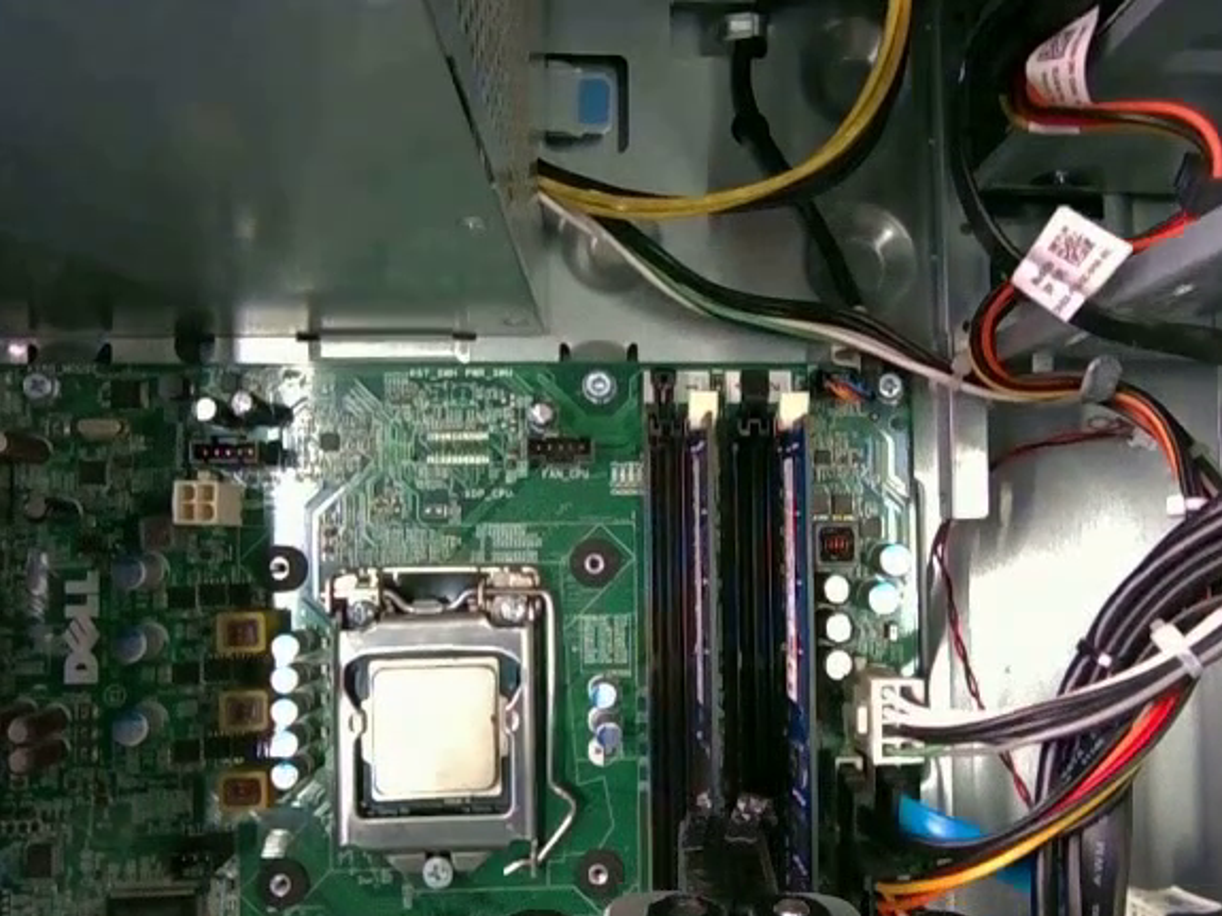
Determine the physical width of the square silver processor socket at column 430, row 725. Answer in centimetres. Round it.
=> About 3 cm
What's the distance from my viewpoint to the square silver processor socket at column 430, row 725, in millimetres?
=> About 196 mm
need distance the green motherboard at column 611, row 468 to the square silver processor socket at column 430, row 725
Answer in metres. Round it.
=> About 0.07 m
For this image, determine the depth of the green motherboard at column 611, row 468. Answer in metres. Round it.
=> About 0.21 m
